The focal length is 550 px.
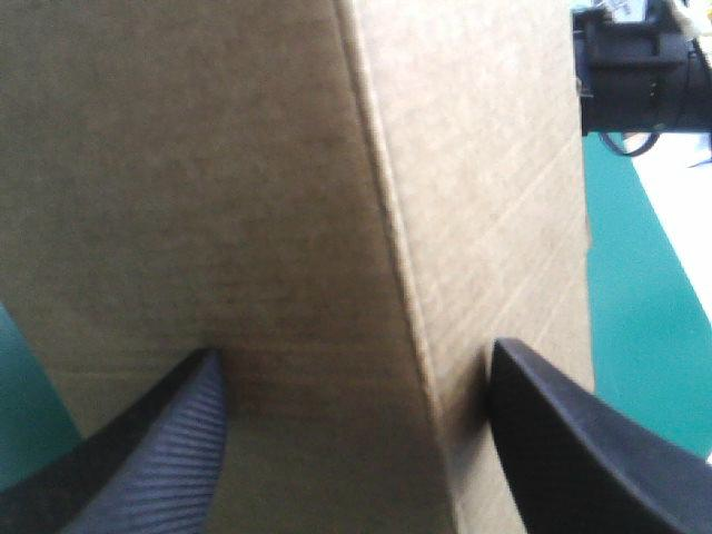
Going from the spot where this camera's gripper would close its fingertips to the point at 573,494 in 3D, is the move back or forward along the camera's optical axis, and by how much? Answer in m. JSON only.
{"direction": "back", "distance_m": 0.040}

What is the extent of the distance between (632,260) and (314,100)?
2.418 ft

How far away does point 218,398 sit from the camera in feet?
0.365

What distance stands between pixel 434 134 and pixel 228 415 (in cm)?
7.5

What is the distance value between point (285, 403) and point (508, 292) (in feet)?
0.207

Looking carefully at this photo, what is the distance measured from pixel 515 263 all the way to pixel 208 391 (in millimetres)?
85

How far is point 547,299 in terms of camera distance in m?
0.175

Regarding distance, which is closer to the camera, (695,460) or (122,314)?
(695,460)

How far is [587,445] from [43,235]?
0.122m

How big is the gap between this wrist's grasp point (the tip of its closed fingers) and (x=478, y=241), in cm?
4.1

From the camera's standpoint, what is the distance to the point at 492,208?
0.131 meters

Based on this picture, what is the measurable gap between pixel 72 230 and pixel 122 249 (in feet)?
0.049

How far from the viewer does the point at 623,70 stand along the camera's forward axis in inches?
15.68

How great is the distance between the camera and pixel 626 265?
27.97 inches

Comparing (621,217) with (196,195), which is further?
(621,217)

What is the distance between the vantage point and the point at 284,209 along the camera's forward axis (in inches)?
3.79

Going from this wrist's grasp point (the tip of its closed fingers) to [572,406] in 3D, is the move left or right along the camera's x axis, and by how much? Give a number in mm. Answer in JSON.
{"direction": "right", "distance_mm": 33}

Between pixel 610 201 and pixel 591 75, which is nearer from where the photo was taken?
pixel 591 75

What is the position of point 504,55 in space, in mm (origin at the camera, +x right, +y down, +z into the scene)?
(39, -47, 140)

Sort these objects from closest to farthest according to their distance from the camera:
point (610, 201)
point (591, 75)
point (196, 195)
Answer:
point (196, 195)
point (591, 75)
point (610, 201)

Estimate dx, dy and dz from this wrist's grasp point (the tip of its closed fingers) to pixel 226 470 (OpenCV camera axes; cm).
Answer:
(-3.2, 2.5, 1.5)

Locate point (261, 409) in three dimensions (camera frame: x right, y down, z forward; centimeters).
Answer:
(-2.0, 3.7, 12.0)

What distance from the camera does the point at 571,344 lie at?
0.205 metres

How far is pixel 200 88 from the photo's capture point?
0.095 meters

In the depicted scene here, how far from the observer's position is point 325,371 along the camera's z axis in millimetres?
107

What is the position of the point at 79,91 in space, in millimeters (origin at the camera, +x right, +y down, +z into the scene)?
(-53, -29, 108)

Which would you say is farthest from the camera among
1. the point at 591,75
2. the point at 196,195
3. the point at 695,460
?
the point at 591,75
